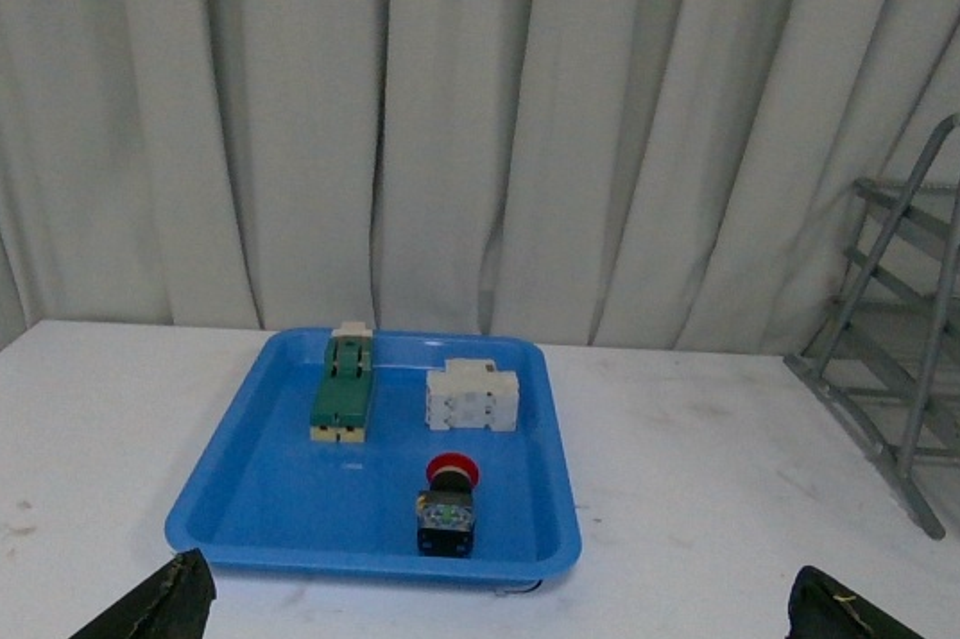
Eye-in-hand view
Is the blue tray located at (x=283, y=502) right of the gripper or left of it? I'd say left.
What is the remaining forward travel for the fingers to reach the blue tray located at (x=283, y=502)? Still 13.4 in.
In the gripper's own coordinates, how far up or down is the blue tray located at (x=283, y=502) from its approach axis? It's 9.8 in down.
